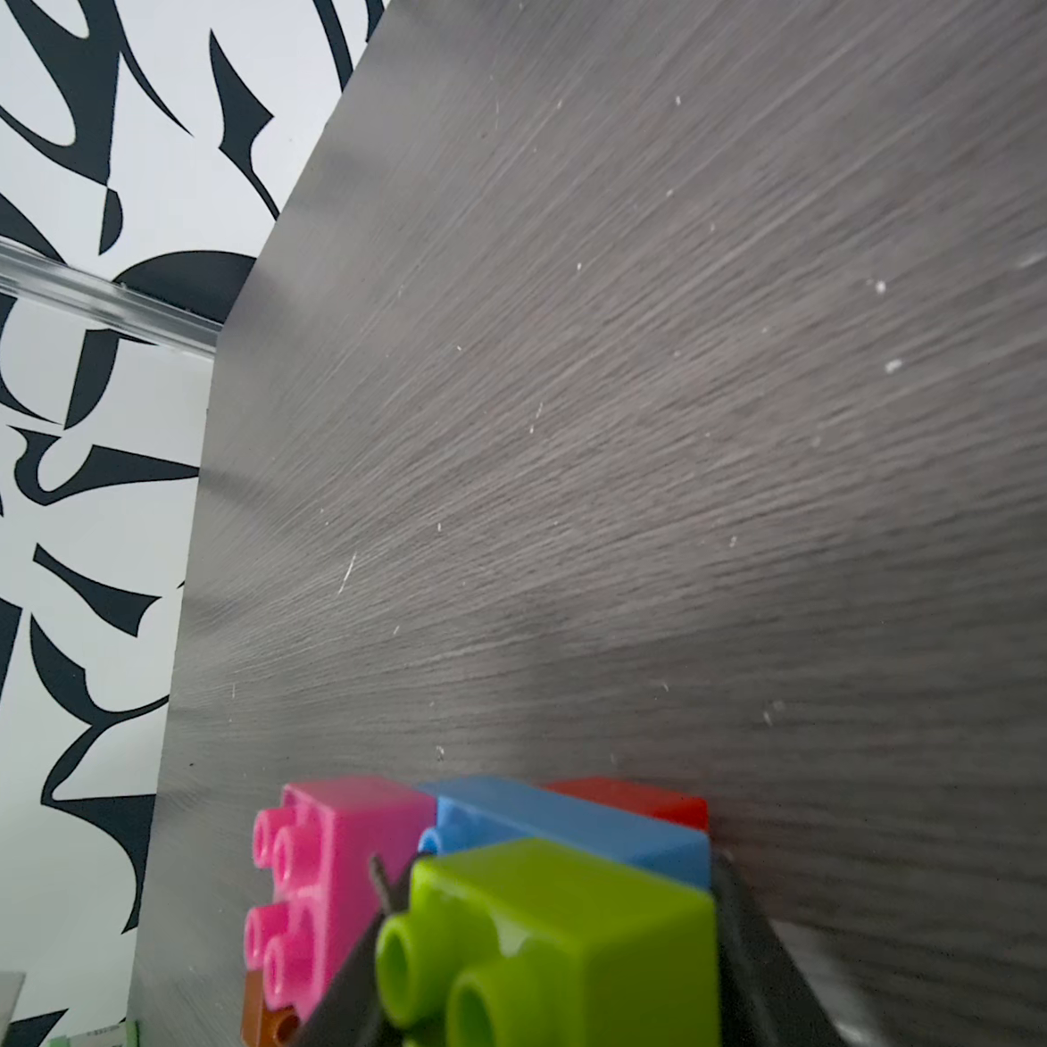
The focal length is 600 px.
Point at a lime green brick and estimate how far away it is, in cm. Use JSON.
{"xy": [549, 950], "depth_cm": 5.8}
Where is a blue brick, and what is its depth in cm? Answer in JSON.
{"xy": [489, 809], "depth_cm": 9.6}
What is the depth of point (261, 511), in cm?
45.2
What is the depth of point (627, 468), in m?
0.146
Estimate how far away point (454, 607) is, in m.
0.201
